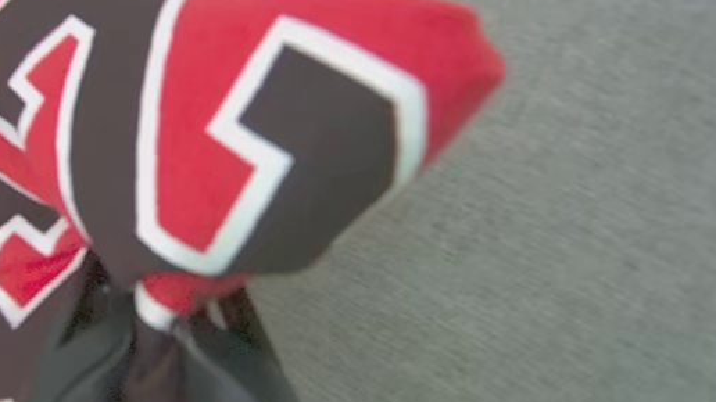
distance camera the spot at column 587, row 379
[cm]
I'd say 20.8 centimetres.
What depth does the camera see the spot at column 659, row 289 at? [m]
Around 0.216 metres.
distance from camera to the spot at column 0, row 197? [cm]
Estimated at 9.9 centimetres.
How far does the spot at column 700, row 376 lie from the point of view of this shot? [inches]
Somewhere near 8.4 inches.
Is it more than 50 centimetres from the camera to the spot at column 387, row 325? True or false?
false
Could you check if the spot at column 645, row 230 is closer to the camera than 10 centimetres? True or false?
false
